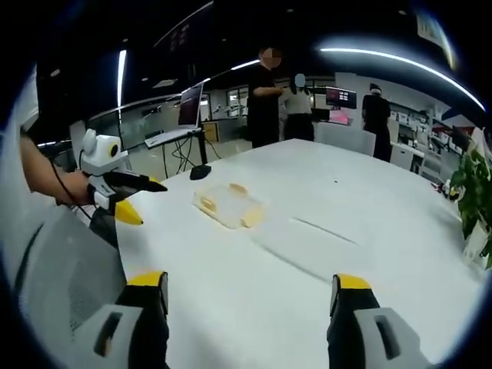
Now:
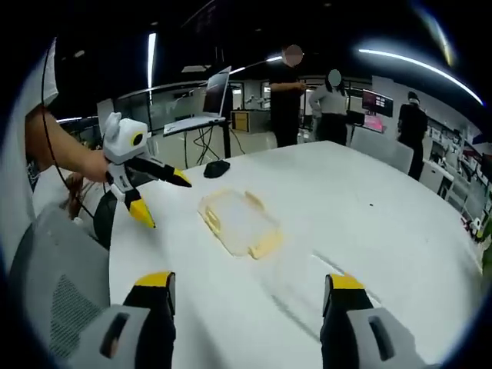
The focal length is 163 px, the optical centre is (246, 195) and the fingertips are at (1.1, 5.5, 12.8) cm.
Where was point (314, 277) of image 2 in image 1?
[299, 234]
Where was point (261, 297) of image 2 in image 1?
[257, 252]
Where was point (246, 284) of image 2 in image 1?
[244, 246]
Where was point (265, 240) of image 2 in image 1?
[253, 215]
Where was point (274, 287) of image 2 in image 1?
[267, 244]
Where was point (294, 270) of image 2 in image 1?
[280, 231]
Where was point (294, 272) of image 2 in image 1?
[280, 233]
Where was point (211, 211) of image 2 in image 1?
[206, 199]
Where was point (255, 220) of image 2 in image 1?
[242, 202]
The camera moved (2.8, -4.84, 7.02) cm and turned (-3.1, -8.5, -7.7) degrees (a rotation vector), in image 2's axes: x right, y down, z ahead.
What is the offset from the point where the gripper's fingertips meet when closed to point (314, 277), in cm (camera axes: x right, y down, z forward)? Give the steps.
In image 1: (299, 234)
Lens distortion: too large to triangulate
Estimated depth ≈ 20.0 cm
Right of the camera ≈ 9.9 cm
Down from the camera ≈ 11.8 cm
From the fingertips = (right, down, depth) − fingertips = (9.9, 11.8, 20.0) − (1.1, 5.5, 12.8) = (8.8, 6.3, 7.2) cm
Between the fingers? no
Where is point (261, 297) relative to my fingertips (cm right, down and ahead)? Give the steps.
In image 1: (257, 252)
Lens distortion: too large to triangulate
Estimated depth ≈ 18.1 cm
Right of the camera ≈ 2.0 cm
Down from the camera ≈ 13.3 cm
From the fingertips = (right, down, depth) − fingertips = (2.0, 13.3, 18.1) − (1.1, 5.5, 12.8) = (0.9, 7.8, 5.3) cm
Between the fingers? no
